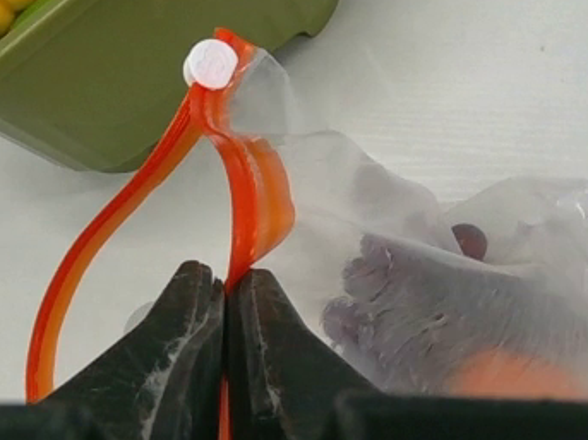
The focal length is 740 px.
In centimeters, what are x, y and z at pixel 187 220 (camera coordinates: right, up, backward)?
(-6.7, 0.0, -46.1)

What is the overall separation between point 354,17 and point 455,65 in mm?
75

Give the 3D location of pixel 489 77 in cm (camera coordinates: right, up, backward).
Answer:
(11.0, 8.1, -42.6)

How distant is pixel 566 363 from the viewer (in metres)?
0.360

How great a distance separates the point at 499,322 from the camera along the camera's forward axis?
1.147ft

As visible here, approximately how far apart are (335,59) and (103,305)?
0.213m

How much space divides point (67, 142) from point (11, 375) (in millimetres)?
162

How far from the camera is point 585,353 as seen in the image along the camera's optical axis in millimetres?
364

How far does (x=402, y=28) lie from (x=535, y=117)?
3.93 inches

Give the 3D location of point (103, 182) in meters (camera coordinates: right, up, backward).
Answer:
(-0.129, 0.026, -0.491)

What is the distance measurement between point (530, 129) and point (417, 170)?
6.4 centimetres

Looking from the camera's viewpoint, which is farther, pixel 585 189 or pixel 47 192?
pixel 47 192

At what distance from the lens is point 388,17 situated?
46.0 centimetres

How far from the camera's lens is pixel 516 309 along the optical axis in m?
0.354

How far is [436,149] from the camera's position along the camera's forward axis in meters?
0.423

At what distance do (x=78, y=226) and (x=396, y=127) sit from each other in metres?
0.219

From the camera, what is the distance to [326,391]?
8.7 centimetres

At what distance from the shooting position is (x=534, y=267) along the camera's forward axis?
1.210 feet

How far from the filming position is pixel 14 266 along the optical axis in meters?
0.494
